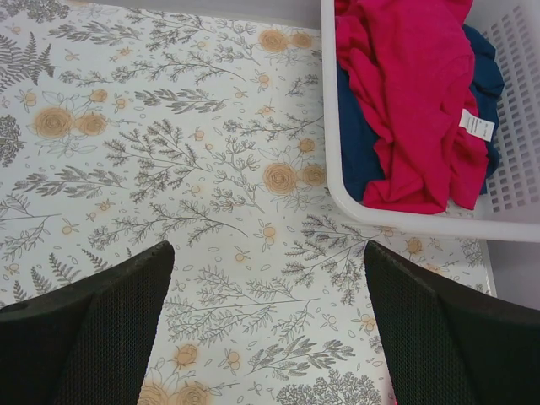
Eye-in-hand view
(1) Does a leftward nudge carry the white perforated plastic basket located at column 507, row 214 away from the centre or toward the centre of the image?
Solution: toward the centre
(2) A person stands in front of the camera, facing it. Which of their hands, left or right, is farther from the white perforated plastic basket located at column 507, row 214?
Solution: right
